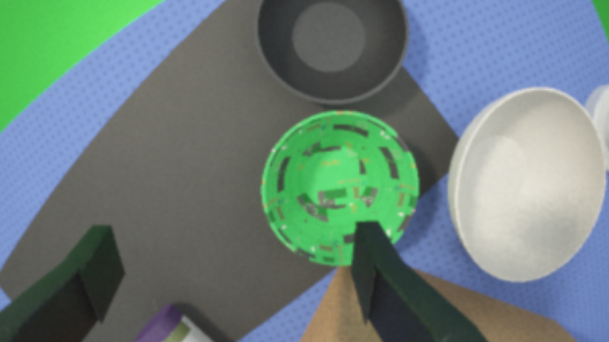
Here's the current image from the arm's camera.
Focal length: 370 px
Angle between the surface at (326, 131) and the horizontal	62°
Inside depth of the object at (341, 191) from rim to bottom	51 millimetres
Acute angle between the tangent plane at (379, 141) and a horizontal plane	64°
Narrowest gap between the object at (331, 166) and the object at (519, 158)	23 millimetres
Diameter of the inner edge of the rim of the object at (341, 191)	105 millimetres
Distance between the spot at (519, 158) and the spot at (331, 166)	174 millimetres
